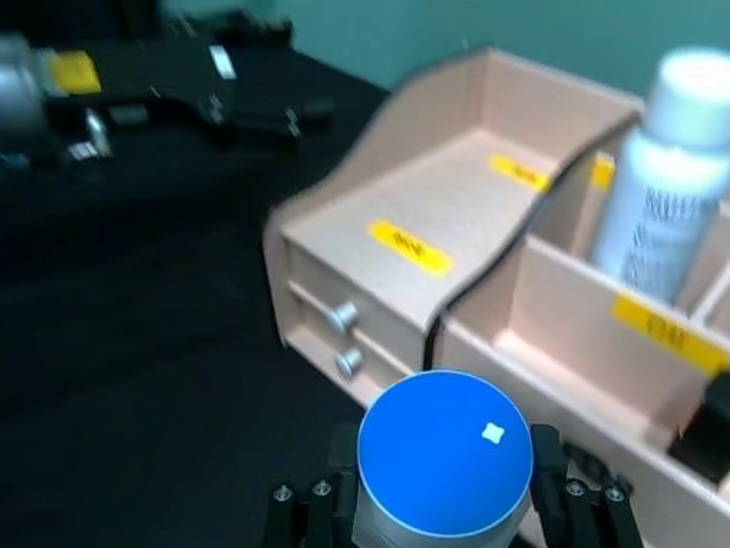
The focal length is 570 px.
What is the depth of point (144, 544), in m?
0.251
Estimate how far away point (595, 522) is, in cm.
13.3
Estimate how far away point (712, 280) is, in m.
0.272
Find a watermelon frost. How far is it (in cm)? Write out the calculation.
Position in the image: (446, 459)
Opposite edges: (357, 465), (531, 475)
Size in the image = √((531 - 357)² + (475 - 465)²) = 174 px
Actual size ≈ 4.5 cm
Distance = focal length · actual size / size in the image = 570 · 4.5 / 174 = 14.7 cm
